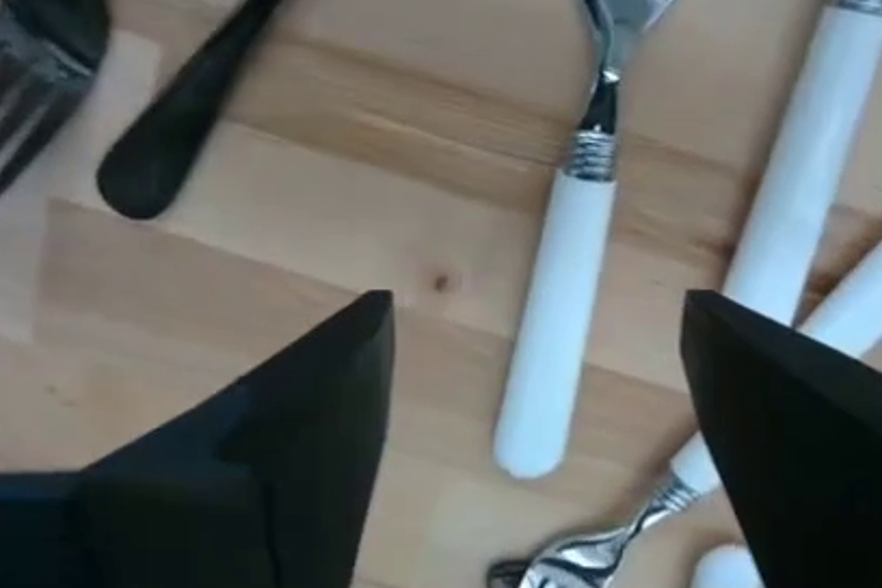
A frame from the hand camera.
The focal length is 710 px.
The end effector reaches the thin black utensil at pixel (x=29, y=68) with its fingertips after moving eleven centimetres left, three centimetres up and six centimetres forward.
